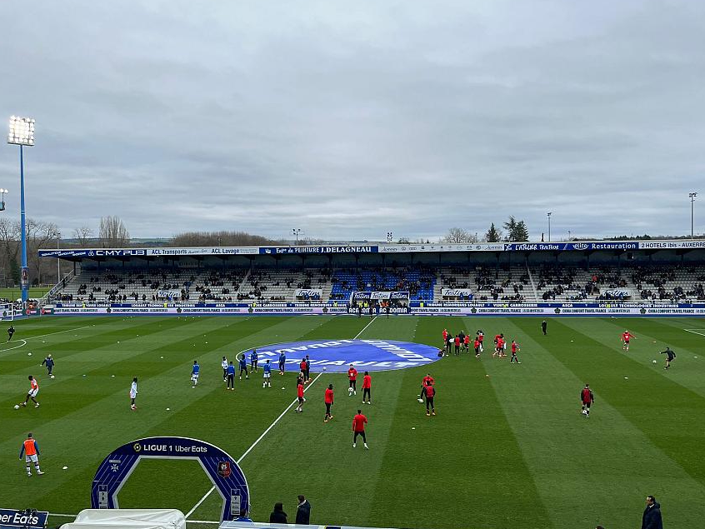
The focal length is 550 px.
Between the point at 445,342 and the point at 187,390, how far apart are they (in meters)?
18.7

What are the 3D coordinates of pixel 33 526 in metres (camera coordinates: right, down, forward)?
(-6.41, 5.28, 11.13)

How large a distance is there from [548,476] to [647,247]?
2246 inches

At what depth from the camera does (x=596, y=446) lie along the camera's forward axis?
56.9 feet

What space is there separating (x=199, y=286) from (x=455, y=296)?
107ft

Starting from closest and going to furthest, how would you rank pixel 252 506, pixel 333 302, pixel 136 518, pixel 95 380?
pixel 136 518 → pixel 252 506 → pixel 95 380 → pixel 333 302

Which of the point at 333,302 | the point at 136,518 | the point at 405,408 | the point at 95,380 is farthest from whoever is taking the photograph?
the point at 333,302

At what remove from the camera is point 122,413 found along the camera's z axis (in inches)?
845

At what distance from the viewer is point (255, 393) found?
81.4ft

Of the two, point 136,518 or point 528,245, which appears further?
point 528,245

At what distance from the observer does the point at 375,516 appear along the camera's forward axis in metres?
12.7

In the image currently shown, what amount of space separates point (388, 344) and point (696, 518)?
1074 inches

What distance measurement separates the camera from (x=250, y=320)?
57091mm

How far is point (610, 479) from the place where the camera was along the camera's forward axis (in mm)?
14814

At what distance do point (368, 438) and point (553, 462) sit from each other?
18.9 feet

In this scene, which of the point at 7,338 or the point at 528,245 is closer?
the point at 7,338

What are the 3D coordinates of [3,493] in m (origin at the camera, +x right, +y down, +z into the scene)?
(-8.99, 5.91, 14.25)

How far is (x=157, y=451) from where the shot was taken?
11.4 meters

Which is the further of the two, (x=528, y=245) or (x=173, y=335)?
(x=528, y=245)

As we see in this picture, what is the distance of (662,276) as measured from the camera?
65172 millimetres

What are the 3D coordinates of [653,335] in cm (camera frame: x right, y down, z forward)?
(2306, 543, 4258)

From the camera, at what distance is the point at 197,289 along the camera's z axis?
232ft

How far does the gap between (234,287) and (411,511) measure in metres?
60.3
